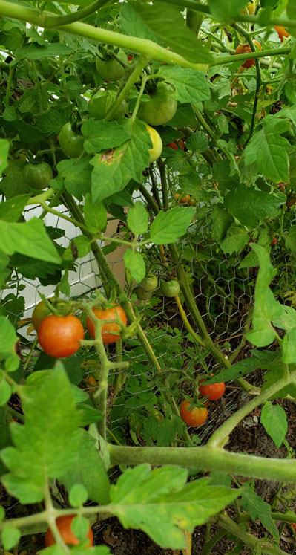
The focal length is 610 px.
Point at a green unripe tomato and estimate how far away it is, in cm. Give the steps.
Position in the image: (159, 106)
Edges: (147, 122), (170, 88)
Size in the image = √((170 - 147)² + (122 - 88)²) = 41 px
Real size ≈ 3.3 cm
Distance = focal length · real size / size in the image = 610 · 3.3 / 41 = 49.1 cm
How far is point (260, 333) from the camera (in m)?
0.42
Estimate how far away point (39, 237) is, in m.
0.37
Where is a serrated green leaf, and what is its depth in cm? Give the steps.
Position in the image: (264, 302)
Edges: (263, 346), (264, 247)
Size in the image = √((264 - 263)² + (346 - 247)²) = 99 px
Real size ≈ 6.7 cm
Distance = focal length · real size / size in the image = 610 · 6.7 / 99 = 41.3 cm
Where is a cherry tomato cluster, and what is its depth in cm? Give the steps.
Position in the image: (72, 329)
Edges: (37, 333), (126, 323)
Size in the image = √((126 - 37)² + (333 - 323)²) = 90 px
Real size ≈ 6.6 cm
Distance = focal length · real size / size in the image = 610 · 6.6 / 90 = 44.7 cm
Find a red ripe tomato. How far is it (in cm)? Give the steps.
Position in the image: (67, 532)
Edges: (47, 531), (93, 534)
Size in the image = √((93 - 47)² + (534 - 531)²) = 46 px
Real size ≈ 2.9 cm
Distance = focal length · real size / size in the image = 610 · 2.9 / 46 = 38.5 cm
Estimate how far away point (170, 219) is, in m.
0.46
